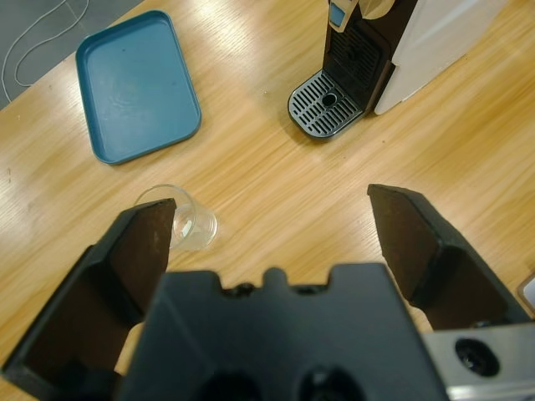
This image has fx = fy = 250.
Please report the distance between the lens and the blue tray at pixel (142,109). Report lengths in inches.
14.9 in

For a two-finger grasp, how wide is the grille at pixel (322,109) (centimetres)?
8.4 cm

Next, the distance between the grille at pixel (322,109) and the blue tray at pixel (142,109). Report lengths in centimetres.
27.1 cm

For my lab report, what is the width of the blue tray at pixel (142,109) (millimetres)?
170 mm

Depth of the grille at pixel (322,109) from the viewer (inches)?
12.9 in

